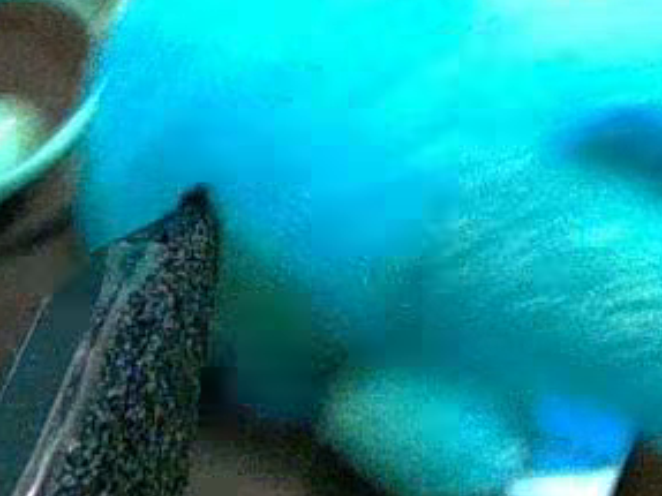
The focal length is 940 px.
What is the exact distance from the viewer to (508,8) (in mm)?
96

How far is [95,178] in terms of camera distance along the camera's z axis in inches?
4.60

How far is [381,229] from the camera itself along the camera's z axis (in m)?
0.098

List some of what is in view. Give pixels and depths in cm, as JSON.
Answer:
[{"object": "plush", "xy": [455, 215], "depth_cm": 9.5}]

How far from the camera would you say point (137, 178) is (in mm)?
112

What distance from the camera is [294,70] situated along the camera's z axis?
9.9 cm

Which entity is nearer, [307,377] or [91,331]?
[91,331]

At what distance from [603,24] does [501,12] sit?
0.011 m

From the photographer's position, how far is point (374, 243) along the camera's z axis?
9.9 cm

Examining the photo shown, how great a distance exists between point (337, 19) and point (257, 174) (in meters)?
0.019

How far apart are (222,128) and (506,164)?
0.032m

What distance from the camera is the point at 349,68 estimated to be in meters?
0.098

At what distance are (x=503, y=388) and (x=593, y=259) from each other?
1.8 cm

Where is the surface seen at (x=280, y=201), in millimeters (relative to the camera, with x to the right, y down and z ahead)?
(-5, -5, 103)

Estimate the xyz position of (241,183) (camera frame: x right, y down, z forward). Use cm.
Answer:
(-1.0, -0.7, 10.4)

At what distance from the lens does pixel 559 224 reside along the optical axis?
3.71 inches
